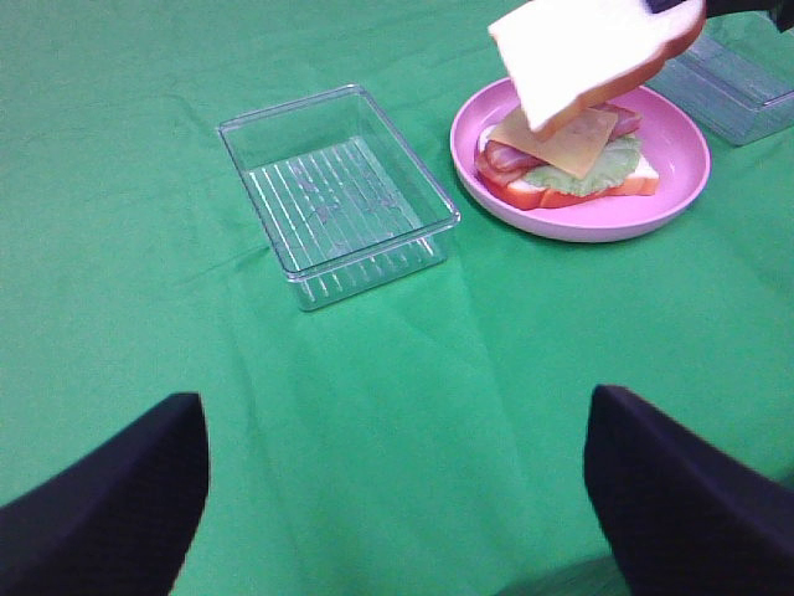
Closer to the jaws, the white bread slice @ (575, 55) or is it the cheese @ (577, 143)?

white bread slice

